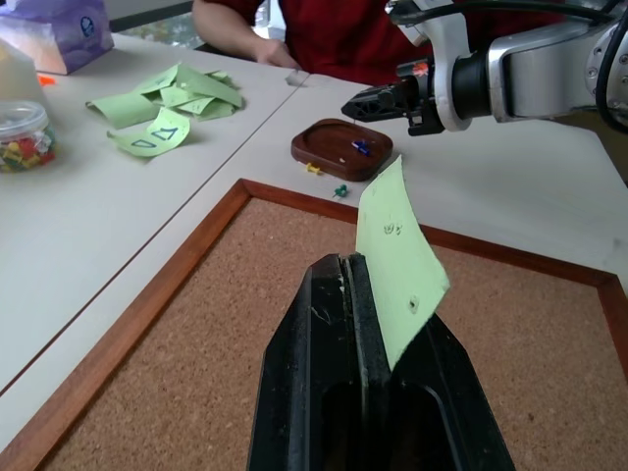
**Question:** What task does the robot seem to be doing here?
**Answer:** It seems to be putting up paper notes on a board with pins.

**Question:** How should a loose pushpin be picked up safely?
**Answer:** By its plastic head, avoiding the point.

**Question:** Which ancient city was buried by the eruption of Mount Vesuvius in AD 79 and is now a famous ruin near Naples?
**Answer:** Pompeii

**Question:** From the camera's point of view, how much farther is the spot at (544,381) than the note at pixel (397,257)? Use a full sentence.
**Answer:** Compared with the note at pixel (397,257), the spot at (544,381) is farther from the lens by 6 inches.

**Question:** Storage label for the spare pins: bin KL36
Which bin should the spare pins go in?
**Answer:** The spare pins should go in bin KL36.

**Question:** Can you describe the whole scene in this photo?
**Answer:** A black gripper holds a pale green piece of paper above a wood-framed cork board on a white table. Beyond it are a small brown tray, a few pushpins, a pile of green paper and a clear tub of colourful items. Another robot arm reaches in from the right, and a person in a red top is at the far side of the table.

